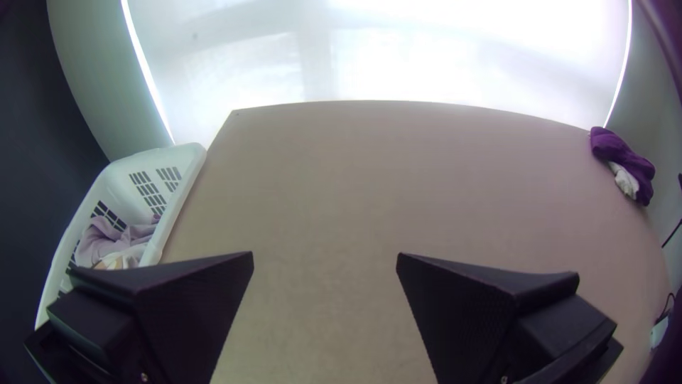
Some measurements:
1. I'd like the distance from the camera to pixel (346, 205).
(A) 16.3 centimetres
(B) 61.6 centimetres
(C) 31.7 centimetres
(C) 31.7 centimetres
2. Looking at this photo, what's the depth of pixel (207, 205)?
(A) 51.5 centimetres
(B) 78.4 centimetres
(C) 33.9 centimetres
(C) 33.9 centimetres
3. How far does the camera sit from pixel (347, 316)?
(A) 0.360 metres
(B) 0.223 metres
(B) 0.223 metres
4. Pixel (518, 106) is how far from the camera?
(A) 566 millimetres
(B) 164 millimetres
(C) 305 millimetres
(A) 566 millimetres
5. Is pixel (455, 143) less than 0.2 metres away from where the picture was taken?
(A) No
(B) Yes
(A) No
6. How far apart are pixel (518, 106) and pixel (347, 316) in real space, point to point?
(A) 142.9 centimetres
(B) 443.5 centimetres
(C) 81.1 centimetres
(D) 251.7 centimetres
(C) 81.1 centimetres
